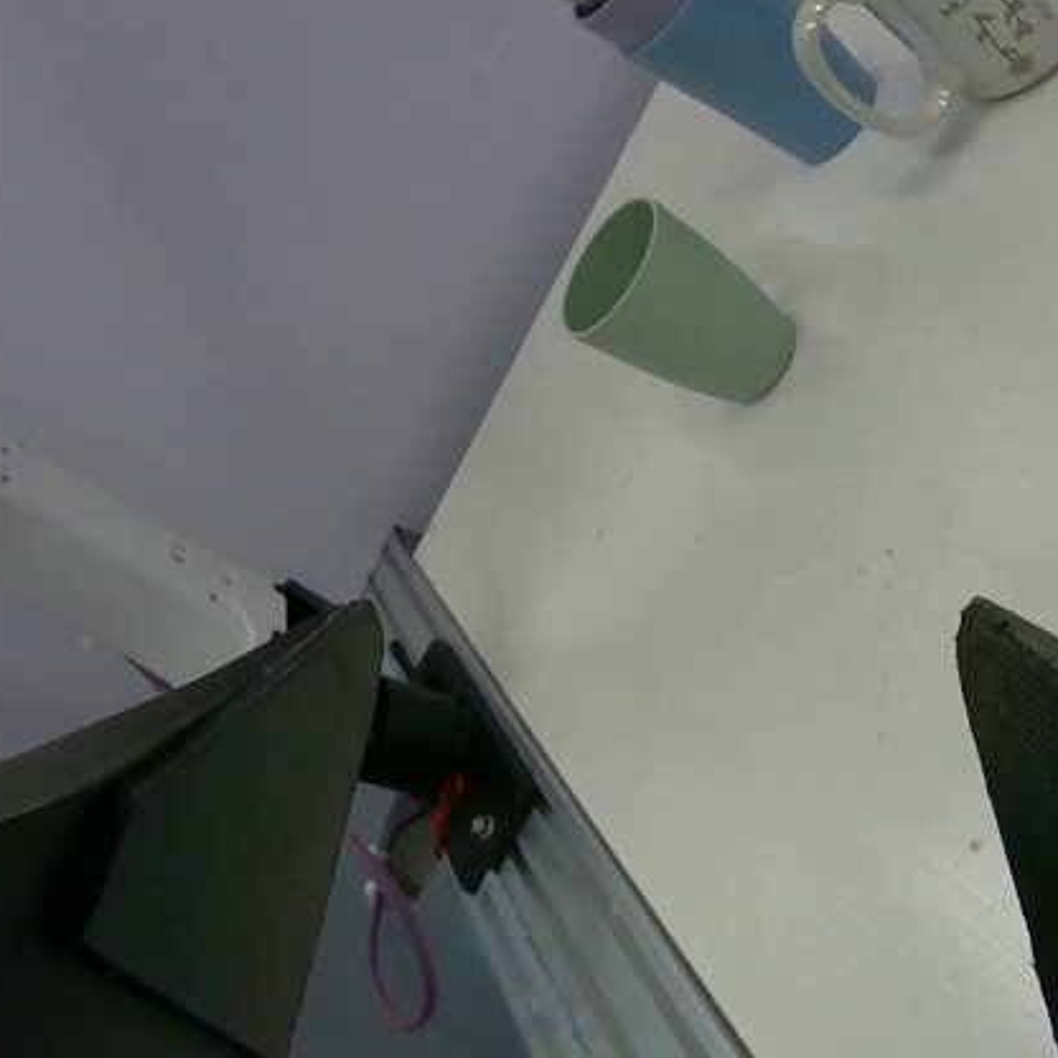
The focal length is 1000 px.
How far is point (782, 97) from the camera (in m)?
0.528
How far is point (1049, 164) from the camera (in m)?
0.424
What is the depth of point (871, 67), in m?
0.567
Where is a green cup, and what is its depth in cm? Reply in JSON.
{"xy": [649, 296], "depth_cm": 45.7}
